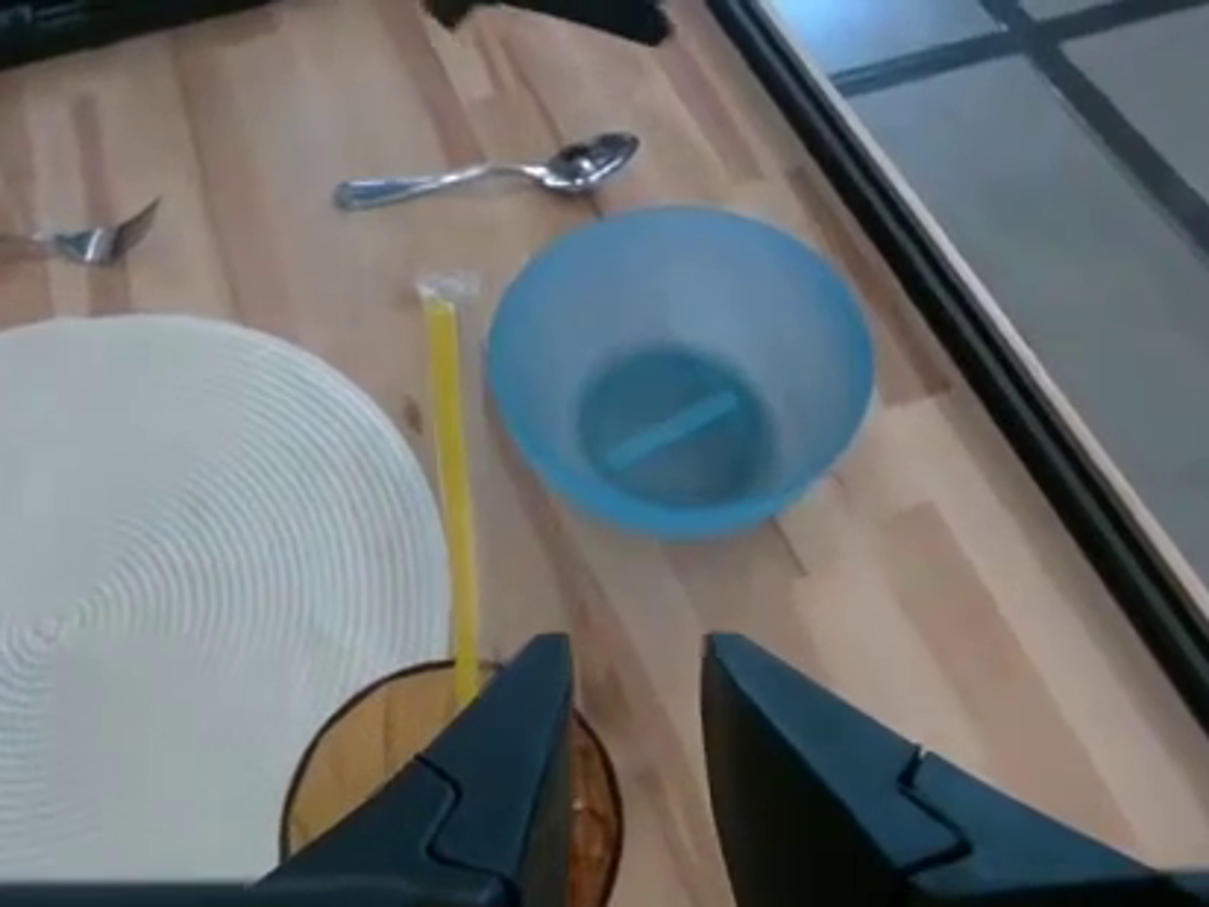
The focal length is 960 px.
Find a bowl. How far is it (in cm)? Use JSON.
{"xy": [679, 341], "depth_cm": 50.6}
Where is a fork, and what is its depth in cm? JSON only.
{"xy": [98, 245], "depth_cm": 55.0}
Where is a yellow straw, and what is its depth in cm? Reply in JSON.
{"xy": [438, 309], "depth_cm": 51.3}
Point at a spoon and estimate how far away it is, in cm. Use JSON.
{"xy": [588, 159], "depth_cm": 56.9}
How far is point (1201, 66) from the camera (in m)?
1.803
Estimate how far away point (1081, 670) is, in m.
0.421
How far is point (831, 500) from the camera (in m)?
0.464
